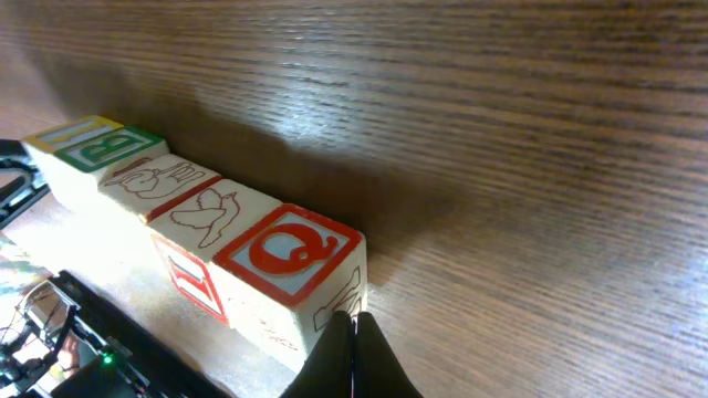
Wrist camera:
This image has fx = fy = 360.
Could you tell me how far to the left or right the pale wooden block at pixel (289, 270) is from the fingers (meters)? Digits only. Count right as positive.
-0.015
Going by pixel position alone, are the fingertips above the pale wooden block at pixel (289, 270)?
no
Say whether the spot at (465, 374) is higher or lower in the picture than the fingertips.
lower
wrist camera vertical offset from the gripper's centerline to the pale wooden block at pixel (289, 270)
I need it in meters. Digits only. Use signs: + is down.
-0.019
